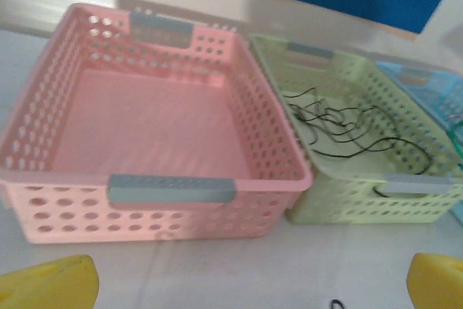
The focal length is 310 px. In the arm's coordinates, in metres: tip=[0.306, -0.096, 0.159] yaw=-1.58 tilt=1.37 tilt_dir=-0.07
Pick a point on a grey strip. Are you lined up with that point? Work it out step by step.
Grey strip: at (128, 188)
Going straight down, the gripper lands: below the picture
Gap right in the picture ≈ -0.058 m
Gap up in the picture ≈ 0.079 m
Picture right, in the arm's axes = (cos(yaw), sin(yaw)) = (cos(-1.58), sin(-1.58)) = (-0.009, -1.000)
Picture up, in the arm's axes = (-sin(yaw), cos(yaw)) = (1.000, -0.009)
Move = gap right × picture right + gap up × picture up = -0.058 × (-0.009, -1.000) + 0.079 × (1.000, -0.009) = (0.080, 0.057) m
Goal = tip + move = (0.306, -0.096) + (0.080, 0.057) = (0.386, -0.039) m
Length of the move = √(0.080² + 0.057²) = 0.098 m
Lined up (within 0.02 m)? 0.098 ≥ 0.02, so no
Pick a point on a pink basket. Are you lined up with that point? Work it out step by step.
Pink basket: at (147, 132)
Going straight down, the gripper lands: below the picture
Gap right in the picture ≈ -0.081 m
Gap up in the picture ≈ 0.237 m
Picture right, in the arm's axes = (cos(yaw), sin(yaw)) = (cos(-1.58), sin(-1.58)) = (-0.009, -1.000)
Picture up, in the arm's axes = (-sin(yaw), cos(yaw)) = (1.000, -0.009)
Move = gap right × picture right + gap up × picture up = -0.081 × (-0.009, -1.000) + 0.237 × (1.000, -0.009) = (0.238, 0.079) m
Goal = tip + move = (0.306, -0.096) + (0.238, 0.079) = (0.544, -0.017) m
Length of the move = √(0.238² + 0.079²) = 0.251 m
Lined up (within 0.02 m)? 0.251 ≥ 0.02, so no
